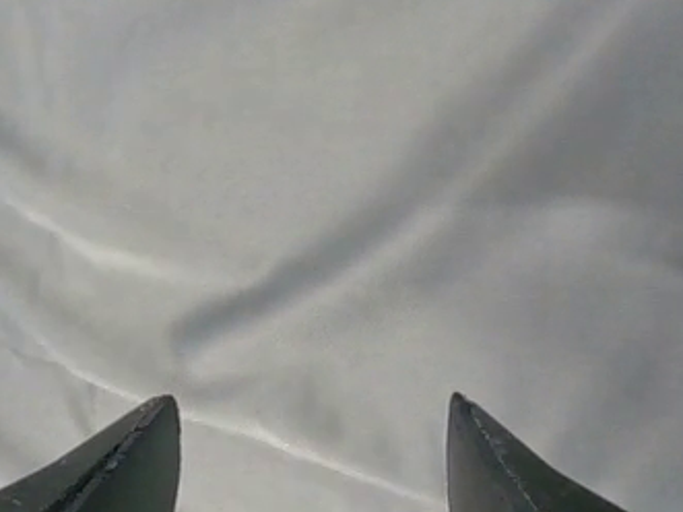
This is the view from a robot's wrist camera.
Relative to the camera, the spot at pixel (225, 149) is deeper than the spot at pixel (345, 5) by 1.3 inches.
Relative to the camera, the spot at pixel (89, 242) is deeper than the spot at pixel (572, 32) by 3.6 inches.
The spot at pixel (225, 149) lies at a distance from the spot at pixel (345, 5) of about 2.1 inches.
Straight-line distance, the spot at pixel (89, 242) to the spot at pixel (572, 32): 6.3 inches.
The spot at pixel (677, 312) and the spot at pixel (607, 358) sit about 0.8 inches from each other.
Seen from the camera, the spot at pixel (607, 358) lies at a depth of 7.5 inches.
